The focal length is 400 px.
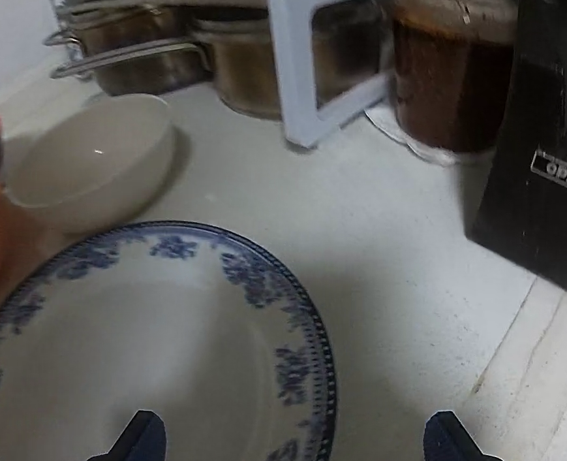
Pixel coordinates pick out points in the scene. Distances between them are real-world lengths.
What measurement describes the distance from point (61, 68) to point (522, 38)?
1.322ft

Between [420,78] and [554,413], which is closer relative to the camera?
[554,413]

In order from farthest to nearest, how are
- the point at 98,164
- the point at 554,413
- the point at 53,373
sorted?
the point at 98,164, the point at 53,373, the point at 554,413

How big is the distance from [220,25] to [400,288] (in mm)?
245

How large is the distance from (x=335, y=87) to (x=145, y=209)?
0.176 meters

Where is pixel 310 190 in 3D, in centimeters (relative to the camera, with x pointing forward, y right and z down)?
(29.3, 1.9, -3.0)

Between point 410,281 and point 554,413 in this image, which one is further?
point 410,281

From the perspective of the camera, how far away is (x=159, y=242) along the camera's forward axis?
246 mm

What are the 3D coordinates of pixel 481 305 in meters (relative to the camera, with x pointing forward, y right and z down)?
(0.220, 0.120, 0.042)

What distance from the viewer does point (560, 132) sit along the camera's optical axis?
166mm

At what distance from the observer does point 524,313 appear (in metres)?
0.213

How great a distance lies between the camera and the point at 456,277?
23.5cm

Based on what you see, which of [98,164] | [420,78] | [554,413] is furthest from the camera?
[98,164]

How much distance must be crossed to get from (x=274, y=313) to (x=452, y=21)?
0.747ft

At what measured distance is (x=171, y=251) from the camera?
0.243m

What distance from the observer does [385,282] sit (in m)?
0.236

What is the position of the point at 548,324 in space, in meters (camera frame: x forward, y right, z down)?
(0.207, 0.165, 0.052)

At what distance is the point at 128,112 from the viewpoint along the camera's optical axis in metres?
0.312

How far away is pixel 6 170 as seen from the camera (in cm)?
37.3

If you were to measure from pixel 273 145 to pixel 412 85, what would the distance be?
12.4 cm

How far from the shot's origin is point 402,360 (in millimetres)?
201

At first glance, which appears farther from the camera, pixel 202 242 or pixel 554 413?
pixel 202 242

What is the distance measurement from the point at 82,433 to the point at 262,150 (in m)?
0.249
